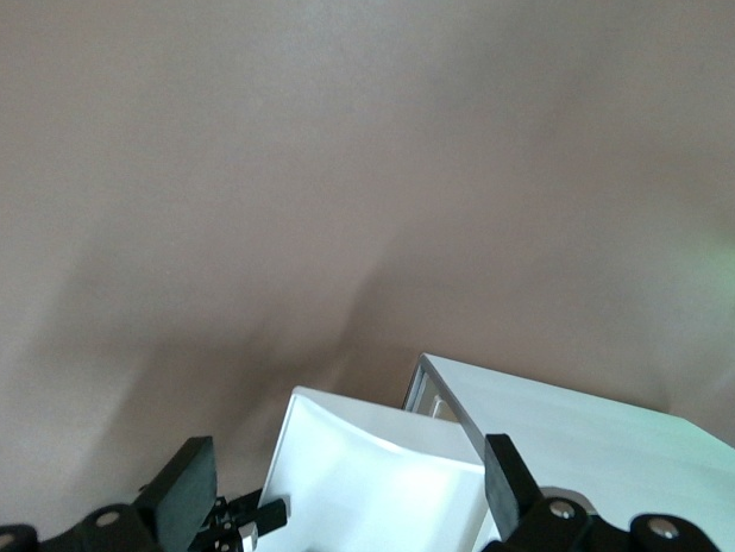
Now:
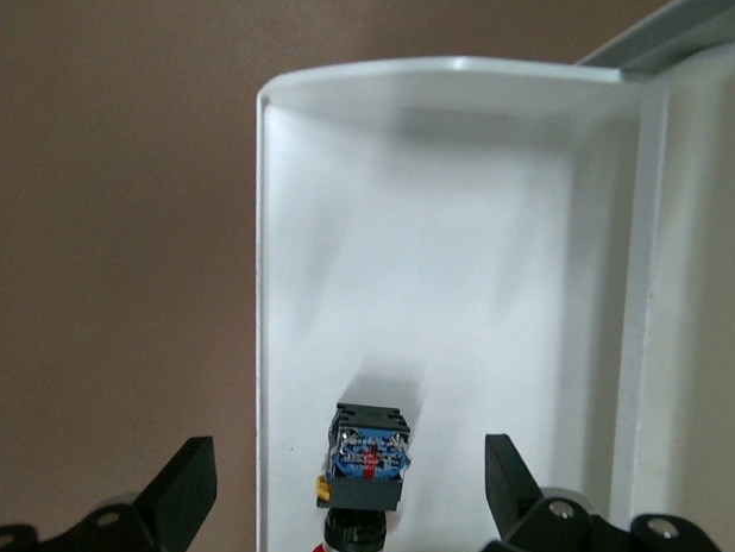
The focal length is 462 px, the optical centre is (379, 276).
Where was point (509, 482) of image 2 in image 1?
on the gripper
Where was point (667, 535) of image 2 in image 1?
on the gripper
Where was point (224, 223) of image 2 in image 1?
[237, 372]
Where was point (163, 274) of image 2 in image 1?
[183, 397]
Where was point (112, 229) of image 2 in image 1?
[154, 359]
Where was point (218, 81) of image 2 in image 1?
[260, 275]
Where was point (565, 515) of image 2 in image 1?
on the gripper
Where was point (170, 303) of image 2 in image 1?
[183, 418]
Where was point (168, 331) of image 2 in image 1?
[176, 436]
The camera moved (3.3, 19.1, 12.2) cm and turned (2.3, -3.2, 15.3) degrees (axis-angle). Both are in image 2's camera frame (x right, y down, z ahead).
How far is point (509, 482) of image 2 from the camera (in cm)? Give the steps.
In image 1: it moves with the camera, so can't triangulate
Depth by eye ~ 11.8 cm
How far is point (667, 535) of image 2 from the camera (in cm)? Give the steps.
In image 1: it moves with the camera, so can't triangulate
Depth by eye ~ 9.2 cm
